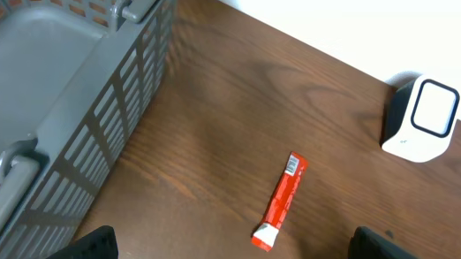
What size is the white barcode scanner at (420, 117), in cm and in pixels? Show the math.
Actual size ≈ 13.8 cm
Opposite edges: (408, 159), (433, 79)
Apparent size = √((433 - 408)² + (159 - 79)²) = 84 px
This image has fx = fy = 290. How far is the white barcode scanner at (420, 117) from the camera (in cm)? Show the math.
Depth = focal length · actual size / apparent size = 290 · 13.8 / 84 = 47.6 cm
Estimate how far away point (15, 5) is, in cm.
40.5
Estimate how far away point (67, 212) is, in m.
0.26
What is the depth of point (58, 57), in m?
0.42
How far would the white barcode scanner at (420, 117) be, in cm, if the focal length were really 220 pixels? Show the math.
Depth = focal length · actual size / apparent size = 220 · 13.8 / 84 = 36.1 cm
